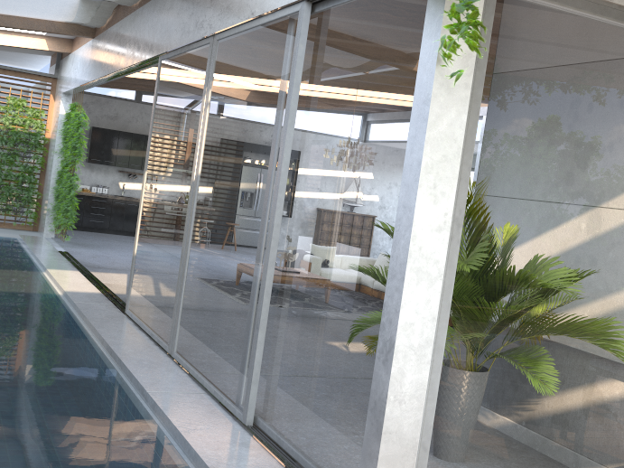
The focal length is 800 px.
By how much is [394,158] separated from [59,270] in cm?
793

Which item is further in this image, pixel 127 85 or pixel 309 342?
pixel 127 85

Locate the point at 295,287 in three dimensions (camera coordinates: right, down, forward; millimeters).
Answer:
(-100, 328, 4894)

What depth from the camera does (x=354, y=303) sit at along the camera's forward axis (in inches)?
166

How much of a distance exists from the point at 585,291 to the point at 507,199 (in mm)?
709

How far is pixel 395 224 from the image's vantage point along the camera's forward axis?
3.76m

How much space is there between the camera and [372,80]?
14.1ft

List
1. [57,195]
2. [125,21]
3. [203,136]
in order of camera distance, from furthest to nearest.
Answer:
[57,195] > [125,21] > [203,136]

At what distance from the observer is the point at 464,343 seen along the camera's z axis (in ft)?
12.8

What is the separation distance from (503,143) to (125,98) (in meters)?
15.3

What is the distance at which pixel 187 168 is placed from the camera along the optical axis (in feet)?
22.8

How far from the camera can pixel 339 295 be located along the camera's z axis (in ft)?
14.4

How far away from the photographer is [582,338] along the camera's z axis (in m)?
4.21

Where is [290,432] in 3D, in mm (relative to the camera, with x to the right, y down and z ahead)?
(-129, 1170, 4751)

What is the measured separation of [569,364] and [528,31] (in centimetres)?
170

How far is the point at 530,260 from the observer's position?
4.01 metres

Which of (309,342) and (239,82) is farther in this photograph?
(239,82)

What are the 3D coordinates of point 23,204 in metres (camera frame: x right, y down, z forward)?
(-5.67, -0.58, 15.53)

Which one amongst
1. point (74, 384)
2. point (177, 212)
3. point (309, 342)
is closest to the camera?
point (309, 342)

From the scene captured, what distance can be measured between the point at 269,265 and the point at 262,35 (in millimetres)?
1696

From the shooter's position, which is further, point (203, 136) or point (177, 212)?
point (177, 212)

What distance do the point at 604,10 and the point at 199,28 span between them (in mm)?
3979

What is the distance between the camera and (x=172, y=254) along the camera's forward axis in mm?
7100
